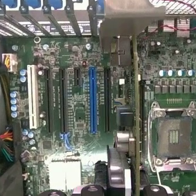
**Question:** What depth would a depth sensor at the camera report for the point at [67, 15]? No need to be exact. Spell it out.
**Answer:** Twenty-two centimetres.

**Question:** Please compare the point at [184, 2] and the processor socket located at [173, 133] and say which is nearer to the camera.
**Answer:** The point at [184, 2].

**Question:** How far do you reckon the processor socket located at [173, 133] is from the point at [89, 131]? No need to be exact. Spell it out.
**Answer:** Twelve centimetres.

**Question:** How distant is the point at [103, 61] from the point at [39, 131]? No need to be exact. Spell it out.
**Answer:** Thirteen centimetres.

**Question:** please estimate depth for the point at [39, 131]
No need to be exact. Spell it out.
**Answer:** Thirty-two centimetres.

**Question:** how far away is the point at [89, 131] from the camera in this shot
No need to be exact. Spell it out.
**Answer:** Thirty-two centimetres.

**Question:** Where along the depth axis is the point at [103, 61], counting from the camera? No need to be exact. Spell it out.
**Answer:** Thirty-two centimetres.

